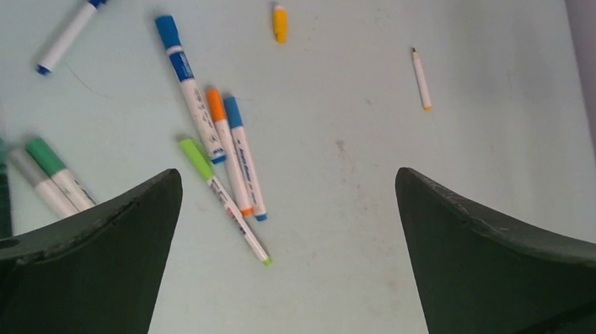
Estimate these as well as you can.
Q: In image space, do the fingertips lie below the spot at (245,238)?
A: no
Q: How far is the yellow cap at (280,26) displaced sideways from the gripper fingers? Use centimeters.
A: left 1.2 cm
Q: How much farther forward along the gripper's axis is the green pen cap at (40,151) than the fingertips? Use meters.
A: 0.080 m
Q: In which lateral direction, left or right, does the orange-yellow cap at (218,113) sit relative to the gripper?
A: left
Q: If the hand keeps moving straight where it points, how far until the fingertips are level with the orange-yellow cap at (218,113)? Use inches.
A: 5.8 in
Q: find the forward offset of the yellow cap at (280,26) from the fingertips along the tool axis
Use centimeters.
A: 25.5 cm
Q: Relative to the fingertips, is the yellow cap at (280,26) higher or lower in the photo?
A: higher
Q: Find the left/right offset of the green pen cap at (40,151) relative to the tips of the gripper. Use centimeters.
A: left 18.8 cm
